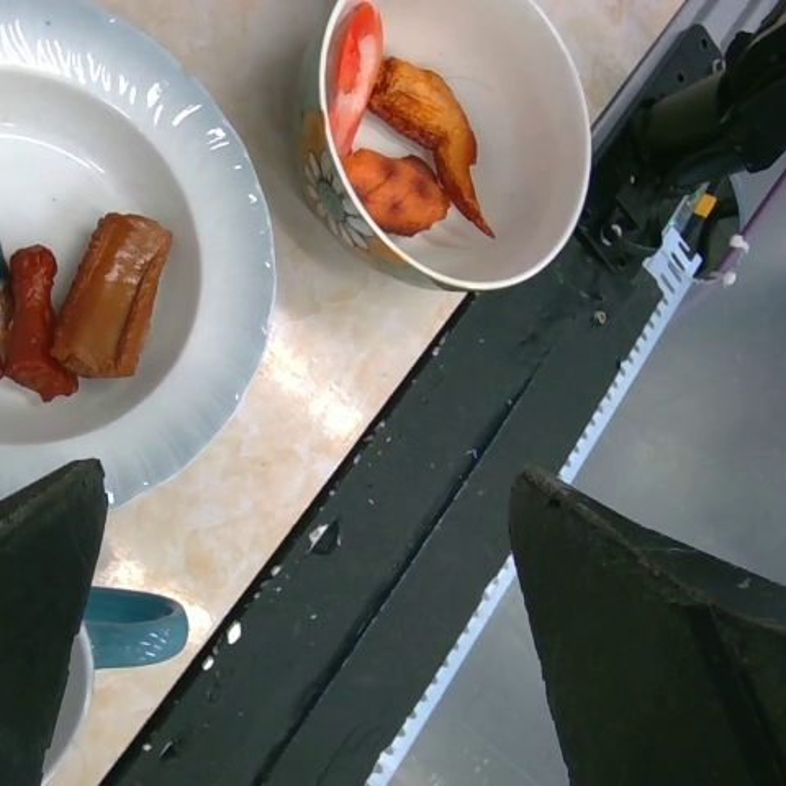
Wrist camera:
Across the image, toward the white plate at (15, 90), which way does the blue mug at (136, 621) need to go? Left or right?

left

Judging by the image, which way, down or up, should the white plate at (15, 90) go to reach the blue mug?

down

